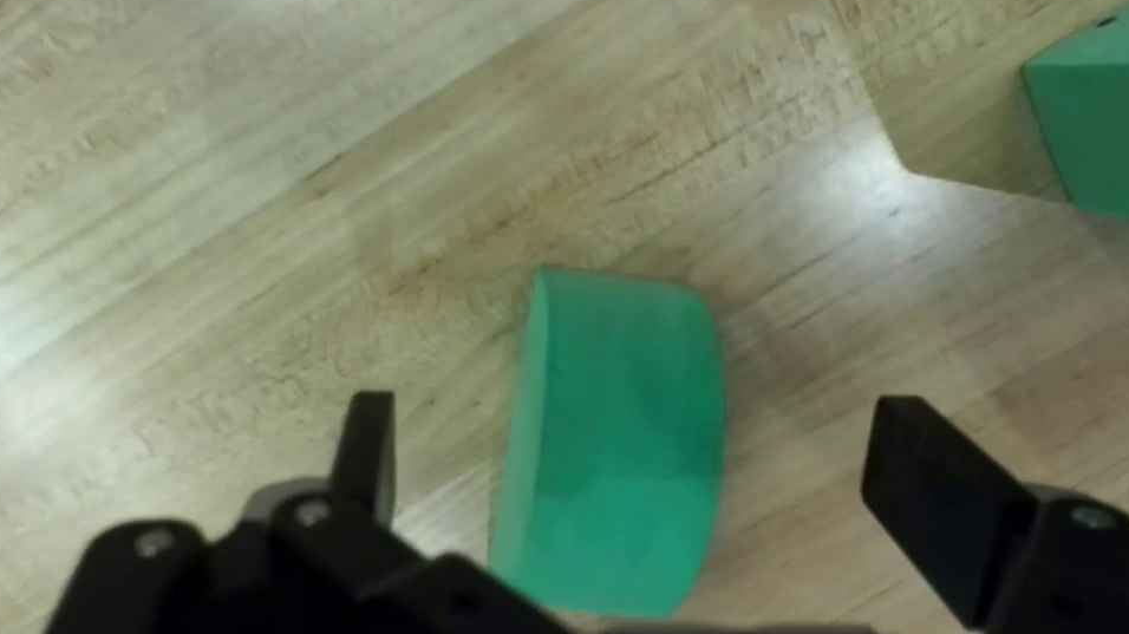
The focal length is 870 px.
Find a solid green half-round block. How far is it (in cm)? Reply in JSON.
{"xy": [607, 501], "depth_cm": 16.4}
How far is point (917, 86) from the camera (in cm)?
20.3
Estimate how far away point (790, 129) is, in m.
0.21
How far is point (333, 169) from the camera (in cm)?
21.1
